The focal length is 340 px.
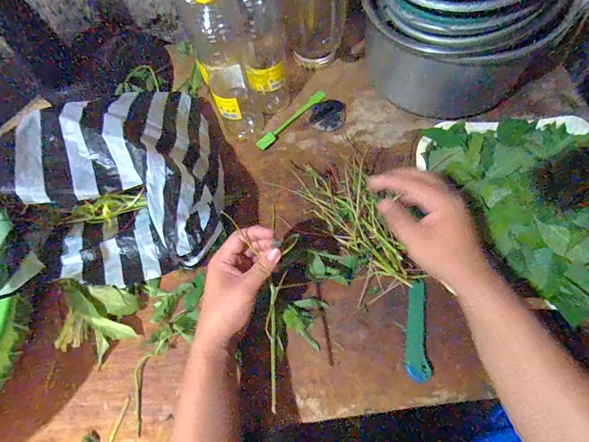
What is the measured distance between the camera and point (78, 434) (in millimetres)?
468

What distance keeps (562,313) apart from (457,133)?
28.5cm

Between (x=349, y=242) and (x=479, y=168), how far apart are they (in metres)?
0.22

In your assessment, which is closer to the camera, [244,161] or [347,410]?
[347,410]

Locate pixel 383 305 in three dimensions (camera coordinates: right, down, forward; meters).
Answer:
(0.136, 0.129, 0.515)

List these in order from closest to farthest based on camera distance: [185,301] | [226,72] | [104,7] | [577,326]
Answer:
[577,326] → [185,301] → [226,72] → [104,7]

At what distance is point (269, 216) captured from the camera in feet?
1.92

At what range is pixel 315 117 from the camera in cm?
65.8

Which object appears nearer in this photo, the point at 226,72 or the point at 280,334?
the point at 280,334

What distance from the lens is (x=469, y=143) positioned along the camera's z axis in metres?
0.52

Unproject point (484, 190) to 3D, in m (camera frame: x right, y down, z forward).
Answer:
(0.260, -0.042, 0.458)

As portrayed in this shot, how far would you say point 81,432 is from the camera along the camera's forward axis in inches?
18.48

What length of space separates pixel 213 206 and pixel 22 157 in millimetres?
235

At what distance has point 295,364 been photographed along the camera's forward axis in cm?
49.2

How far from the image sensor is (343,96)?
0.67 m

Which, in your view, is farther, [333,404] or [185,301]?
[185,301]

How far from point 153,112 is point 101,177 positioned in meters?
0.14

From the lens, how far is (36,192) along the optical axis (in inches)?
16.46

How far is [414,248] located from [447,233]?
0.04 m

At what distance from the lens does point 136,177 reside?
45.6cm

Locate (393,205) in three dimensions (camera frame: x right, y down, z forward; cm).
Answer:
(10.8, -1.7, 36.7)

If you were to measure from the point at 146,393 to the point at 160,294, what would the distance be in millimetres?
143

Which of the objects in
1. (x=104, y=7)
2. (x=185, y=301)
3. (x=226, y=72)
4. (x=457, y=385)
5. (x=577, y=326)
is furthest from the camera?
(x=104, y=7)
